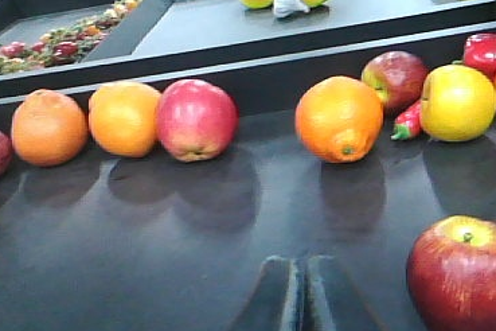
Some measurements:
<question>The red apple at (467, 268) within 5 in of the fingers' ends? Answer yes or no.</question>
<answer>No.</answer>
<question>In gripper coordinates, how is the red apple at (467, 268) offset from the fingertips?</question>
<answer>Right: 4.2 in, down: 6.1 in, forward: 10.3 in.</answer>
